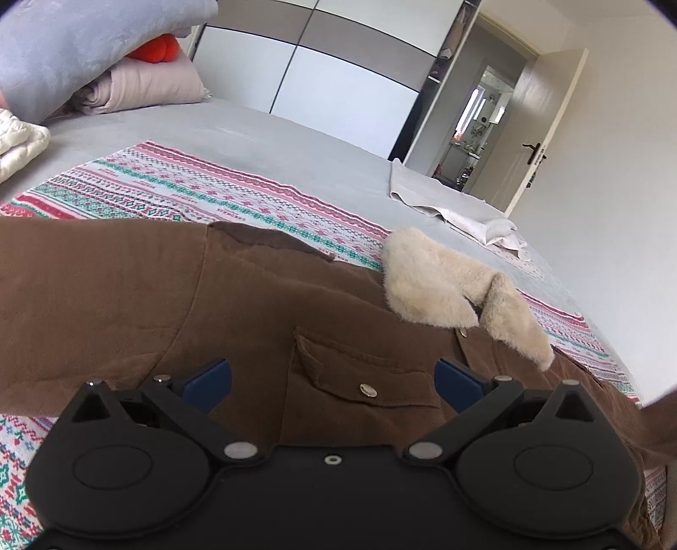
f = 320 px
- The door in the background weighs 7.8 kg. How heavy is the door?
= 7.8 kg
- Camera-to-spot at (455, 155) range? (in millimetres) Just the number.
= 3624
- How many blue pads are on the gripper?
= Two
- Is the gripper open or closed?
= Open
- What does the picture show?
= A black gripper with blue pads is in front of a brown jacket with a fluffy cream collar, laid on a patterned blanket on a bed, with a wardrobe and an open door behind.
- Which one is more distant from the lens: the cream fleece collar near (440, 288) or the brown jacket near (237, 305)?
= cream fleece collar
